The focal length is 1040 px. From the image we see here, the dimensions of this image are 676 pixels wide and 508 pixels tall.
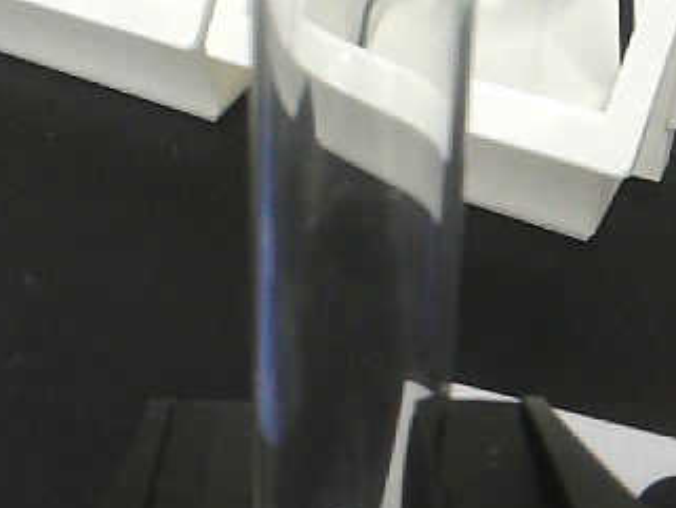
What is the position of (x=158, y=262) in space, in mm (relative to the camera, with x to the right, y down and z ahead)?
(-64, 3, 372)

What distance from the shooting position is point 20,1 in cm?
40.1

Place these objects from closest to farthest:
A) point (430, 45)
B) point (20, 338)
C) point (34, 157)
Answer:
point (430, 45)
point (20, 338)
point (34, 157)

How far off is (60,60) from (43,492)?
21.1 cm

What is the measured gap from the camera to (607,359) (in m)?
0.334

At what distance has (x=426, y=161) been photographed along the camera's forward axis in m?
0.089

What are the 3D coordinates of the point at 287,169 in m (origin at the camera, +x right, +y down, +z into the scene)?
(-0.004, -0.007, 0.089)

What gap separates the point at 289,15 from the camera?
8.9 cm

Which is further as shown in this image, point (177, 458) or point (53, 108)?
point (53, 108)

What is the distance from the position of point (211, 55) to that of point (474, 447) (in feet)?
0.927

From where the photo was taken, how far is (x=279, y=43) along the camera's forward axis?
0.089 meters

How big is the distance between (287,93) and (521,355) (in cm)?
26.1

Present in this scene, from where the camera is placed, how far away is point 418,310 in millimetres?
94

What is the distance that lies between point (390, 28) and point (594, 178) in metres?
0.270

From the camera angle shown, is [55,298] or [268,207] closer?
[268,207]

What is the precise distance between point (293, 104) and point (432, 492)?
0.037 metres

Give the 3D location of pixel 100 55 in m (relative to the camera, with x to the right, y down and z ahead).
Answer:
(-0.099, -0.082, 0.430)

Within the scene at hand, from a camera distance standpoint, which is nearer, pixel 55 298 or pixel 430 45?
pixel 430 45

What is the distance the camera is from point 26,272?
1.219 ft

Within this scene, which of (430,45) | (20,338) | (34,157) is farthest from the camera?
(34,157)

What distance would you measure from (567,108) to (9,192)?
0.705 ft

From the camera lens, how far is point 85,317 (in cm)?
35.5

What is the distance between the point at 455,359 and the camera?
13.25 inches
